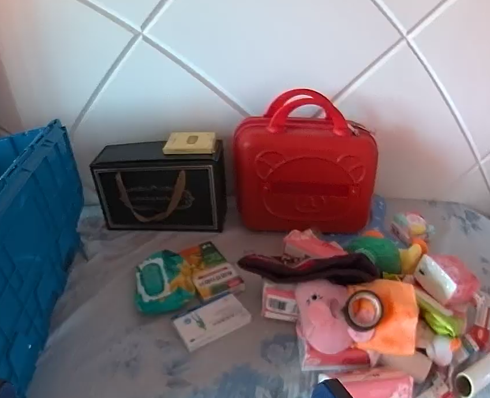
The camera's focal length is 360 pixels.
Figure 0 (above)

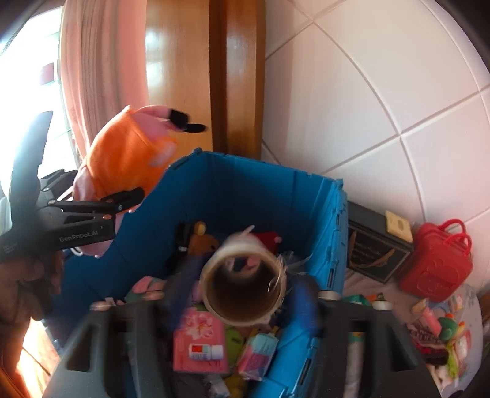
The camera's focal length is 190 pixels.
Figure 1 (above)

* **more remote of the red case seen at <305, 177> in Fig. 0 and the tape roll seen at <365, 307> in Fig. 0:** the red case
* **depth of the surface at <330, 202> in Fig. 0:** 29 inches
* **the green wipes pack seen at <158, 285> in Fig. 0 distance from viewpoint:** 24 inches
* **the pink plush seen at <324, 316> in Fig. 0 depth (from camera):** 18 inches
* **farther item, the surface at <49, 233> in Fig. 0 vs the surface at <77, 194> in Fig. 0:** the surface at <77, 194> in Fig. 0
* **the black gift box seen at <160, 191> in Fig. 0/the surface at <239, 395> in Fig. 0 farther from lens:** the black gift box seen at <160, 191> in Fig. 0
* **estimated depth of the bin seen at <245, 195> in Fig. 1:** 21 inches
